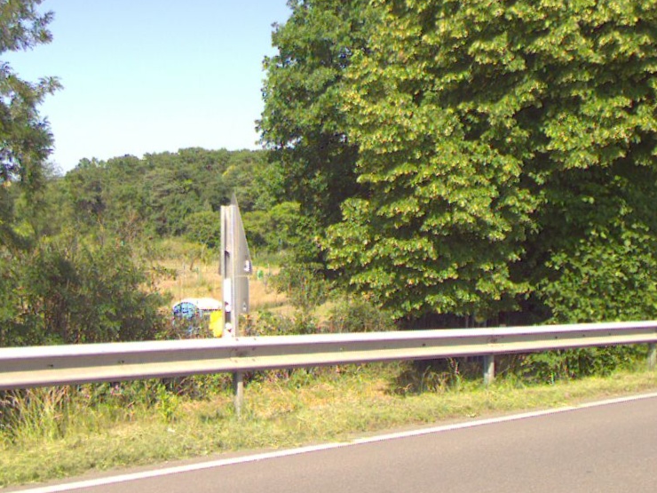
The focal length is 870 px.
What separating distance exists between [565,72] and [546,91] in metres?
0.48

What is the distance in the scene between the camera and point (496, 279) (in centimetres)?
1616

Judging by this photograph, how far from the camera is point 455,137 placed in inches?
636

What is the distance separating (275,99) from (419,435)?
51.1ft

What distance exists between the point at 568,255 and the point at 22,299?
11.0 meters

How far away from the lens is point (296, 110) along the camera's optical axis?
22230mm

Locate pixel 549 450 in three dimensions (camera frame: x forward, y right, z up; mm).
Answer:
(7624, 1781, -1627)

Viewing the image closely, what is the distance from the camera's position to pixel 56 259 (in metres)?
17.0

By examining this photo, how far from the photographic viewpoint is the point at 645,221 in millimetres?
17983

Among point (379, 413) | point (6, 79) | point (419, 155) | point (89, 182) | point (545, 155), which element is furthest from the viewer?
point (89, 182)

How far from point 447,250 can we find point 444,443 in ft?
28.5

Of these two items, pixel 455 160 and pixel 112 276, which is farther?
pixel 112 276

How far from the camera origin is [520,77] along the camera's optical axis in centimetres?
1547

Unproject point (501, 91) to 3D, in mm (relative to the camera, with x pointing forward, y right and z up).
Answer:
(15625, 2837, 2521)

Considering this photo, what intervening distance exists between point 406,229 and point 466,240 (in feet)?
3.57

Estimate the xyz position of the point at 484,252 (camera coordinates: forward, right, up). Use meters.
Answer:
(16.63, 2.75, -0.11)

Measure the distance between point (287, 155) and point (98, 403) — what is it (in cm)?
1344

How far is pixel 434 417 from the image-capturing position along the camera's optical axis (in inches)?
350

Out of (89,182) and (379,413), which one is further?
(89,182)

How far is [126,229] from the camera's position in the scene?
20.5 meters

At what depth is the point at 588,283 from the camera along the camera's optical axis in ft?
56.2

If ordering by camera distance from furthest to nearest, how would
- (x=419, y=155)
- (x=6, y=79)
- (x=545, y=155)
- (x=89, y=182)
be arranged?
(x=89, y=182) > (x=545, y=155) > (x=419, y=155) > (x=6, y=79)

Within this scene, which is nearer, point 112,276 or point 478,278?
point 478,278
